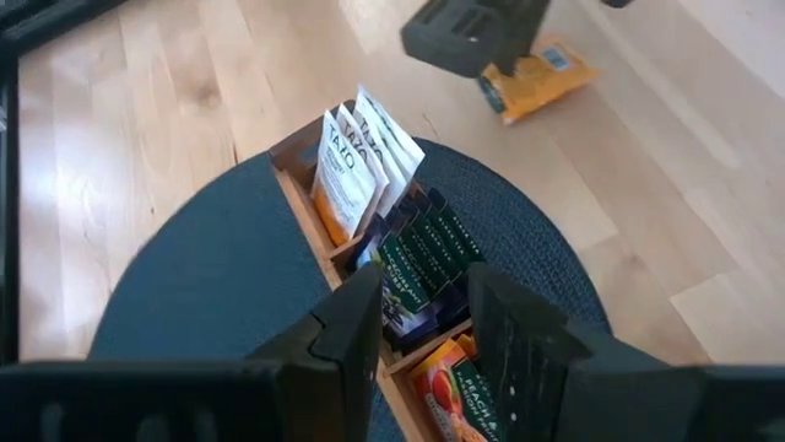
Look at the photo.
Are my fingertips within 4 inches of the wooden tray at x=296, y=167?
no
